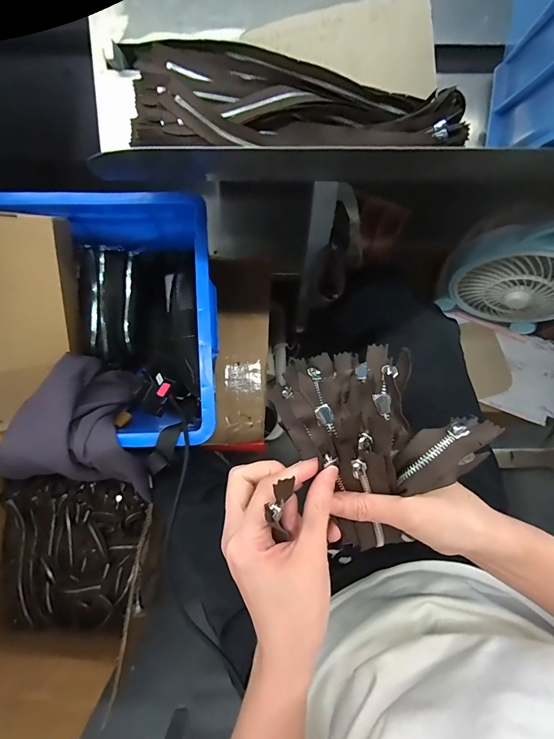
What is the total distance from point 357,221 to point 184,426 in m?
0.558

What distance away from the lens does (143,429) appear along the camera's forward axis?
58.9 cm

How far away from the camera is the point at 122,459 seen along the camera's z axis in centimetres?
49.4

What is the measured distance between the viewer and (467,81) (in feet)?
1.380

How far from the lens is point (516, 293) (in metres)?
0.558

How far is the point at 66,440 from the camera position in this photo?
457mm

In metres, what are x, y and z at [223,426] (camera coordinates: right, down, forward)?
(-0.103, 0.109, 0.688)

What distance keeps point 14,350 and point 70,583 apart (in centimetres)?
60.3

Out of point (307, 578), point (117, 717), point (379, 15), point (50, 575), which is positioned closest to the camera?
point (307, 578)

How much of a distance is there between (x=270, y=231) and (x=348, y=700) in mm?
864

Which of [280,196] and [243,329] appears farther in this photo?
[280,196]

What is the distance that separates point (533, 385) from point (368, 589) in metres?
0.518

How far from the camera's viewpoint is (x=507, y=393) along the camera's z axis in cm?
66.1

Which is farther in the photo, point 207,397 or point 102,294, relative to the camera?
point 102,294

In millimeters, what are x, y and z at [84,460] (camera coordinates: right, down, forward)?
(-251, 119, 469)

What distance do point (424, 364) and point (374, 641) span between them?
286 millimetres

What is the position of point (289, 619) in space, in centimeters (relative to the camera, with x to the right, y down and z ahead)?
(0.7, 14.8, 21.2)

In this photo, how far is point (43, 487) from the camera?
2.660 ft

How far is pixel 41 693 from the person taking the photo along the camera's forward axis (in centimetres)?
70.6

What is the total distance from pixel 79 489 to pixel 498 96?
39.41 inches

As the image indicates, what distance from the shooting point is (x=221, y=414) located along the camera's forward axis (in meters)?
0.696

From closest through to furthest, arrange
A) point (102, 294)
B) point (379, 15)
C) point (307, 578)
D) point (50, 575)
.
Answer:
point (307, 578)
point (379, 15)
point (102, 294)
point (50, 575)

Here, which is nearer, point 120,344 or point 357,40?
point 357,40
